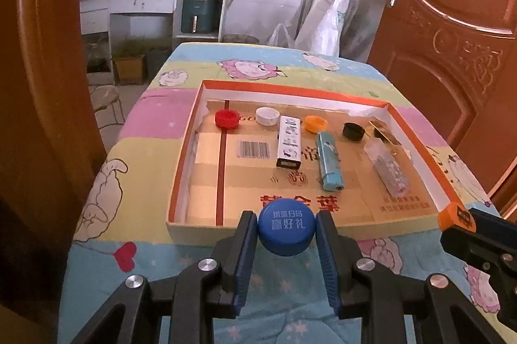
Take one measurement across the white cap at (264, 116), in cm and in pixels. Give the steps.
True size ≈ 3.2 cm
Opposite edges: (255, 116), (279, 116)
Size in pixels = 279 − 255 = 24 px
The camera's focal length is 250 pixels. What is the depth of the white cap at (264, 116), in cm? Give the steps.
Distance from the camera = focal length × true size / size in pixels = 250 × 3.2 / 24 = 33.3 cm
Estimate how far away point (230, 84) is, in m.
0.33
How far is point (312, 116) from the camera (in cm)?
33.2
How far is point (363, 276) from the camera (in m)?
0.07
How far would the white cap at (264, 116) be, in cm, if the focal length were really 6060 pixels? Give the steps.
Distance from the camera = focal length × true size / size in pixels = 6060 × 3.2 / 24 = 808.0 cm
